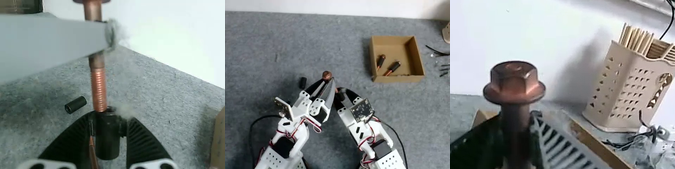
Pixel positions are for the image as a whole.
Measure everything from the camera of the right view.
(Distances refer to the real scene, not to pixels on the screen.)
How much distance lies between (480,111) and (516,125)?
0.955 feet

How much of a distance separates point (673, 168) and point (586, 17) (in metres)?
0.305

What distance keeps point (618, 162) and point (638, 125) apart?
270 mm

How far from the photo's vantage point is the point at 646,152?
1.936 ft

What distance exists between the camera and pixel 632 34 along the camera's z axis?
2.205ft

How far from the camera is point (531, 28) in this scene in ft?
1.864

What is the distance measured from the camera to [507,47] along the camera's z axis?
55.4 cm

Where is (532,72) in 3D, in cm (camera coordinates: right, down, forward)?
(-1.1, -0.4, 11.4)

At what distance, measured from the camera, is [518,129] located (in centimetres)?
11.6

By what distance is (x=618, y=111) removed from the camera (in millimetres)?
627

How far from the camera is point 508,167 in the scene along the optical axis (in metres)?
0.123

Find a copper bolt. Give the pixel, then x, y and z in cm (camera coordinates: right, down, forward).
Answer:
[516,116], at (-1.6, 1.1, 11.4)

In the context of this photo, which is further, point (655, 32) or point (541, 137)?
point (655, 32)

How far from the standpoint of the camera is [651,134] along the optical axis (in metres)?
0.623

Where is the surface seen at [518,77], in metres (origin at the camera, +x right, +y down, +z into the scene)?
(-0.015, -0.002, 0.112)

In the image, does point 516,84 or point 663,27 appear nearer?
point 516,84

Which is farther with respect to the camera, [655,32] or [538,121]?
[655,32]

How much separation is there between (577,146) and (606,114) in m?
0.523
